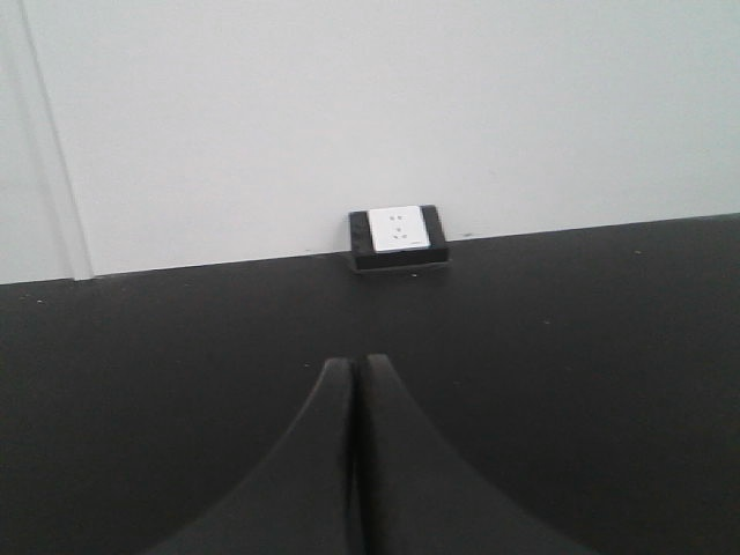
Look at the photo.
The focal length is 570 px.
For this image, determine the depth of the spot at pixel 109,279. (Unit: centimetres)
89.5 centimetres.
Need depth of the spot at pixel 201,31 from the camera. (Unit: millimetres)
806 millimetres.
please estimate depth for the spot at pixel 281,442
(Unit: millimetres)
81 millimetres.
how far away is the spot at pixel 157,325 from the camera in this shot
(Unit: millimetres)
741 millimetres.
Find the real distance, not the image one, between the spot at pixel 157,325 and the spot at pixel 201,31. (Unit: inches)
16.4 inches.
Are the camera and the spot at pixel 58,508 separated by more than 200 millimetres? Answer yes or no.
Yes.
